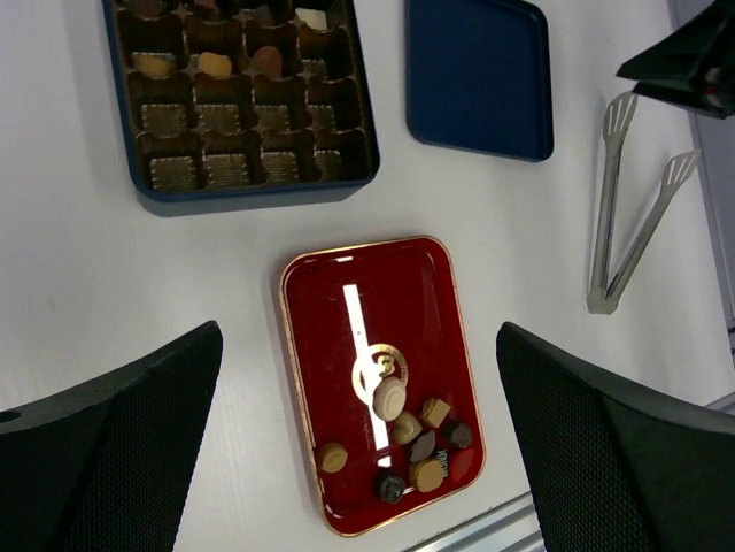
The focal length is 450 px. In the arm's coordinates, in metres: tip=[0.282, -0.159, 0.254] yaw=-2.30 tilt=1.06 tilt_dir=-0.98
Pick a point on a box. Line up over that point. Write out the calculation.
Box: pixel (247, 193)
Spot straight below the gripper: (244, 335)
Offset right in the picture ≈ -0.011 m
Offset up in the picture ≈ 0.100 m
Picture right, in the arm's axes = (cos(yaw), sin(yaw)) = (cos(-2.30), sin(-2.30)) = (-0.666, -0.746)
Picture up, in the arm's axes = (-sin(yaw), cos(yaw)) = (0.746, -0.666)
Move = offset right * picture right + offset up * picture up = -0.011 * (-0.666, -0.746) + 0.100 * (0.746, -0.666) = (0.082, -0.058) m
Target = tip + move = (0.282, -0.159) + (0.082, -0.058) = (0.364, -0.217) m
Length of the move = sqrt(0.082^2 + (-0.058)^2) = 0.100 m
Lined up before moving (within 0.02 m)? 0.100 >= 0.02, so no
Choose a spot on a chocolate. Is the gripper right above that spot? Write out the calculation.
Chocolate: pixel (403, 438)
Spot straight below the gripper: (244, 335)
Offset right in the picture ≈ 0.140 m
Offset up in the picture ≈ -0.092 m
Picture right, in the arm's axes = (cos(yaw), sin(yaw)) = (cos(-2.30), sin(-2.30)) = (-0.666, -0.746)
Picture up, in the arm's axes = (-sin(yaw), cos(yaw)) = (0.746, -0.666)
Move = offset right * picture right + offset up * picture up = 0.140 * (-0.666, -0.746) + (-0.092) * (0.746, -0.666) = (-0.162, -0.043) m
Target = tip + move = (0.282, -0.159) + (-0.162, -0.043) = (0.120, -0.202) m
Length of the move = sqrt((-0.162)^2 + (-0.043)^2) = 0.168 m
Lined up (within 0.02 m)? 0.168 >= 0.02, so no
